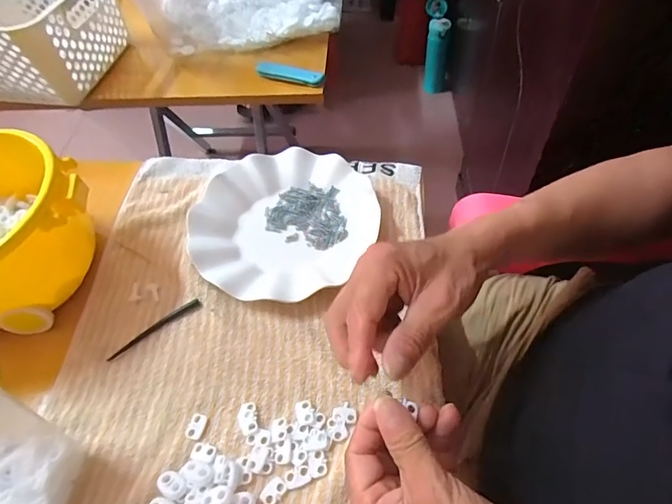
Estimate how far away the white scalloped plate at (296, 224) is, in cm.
42.6
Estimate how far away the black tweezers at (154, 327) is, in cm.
37.8
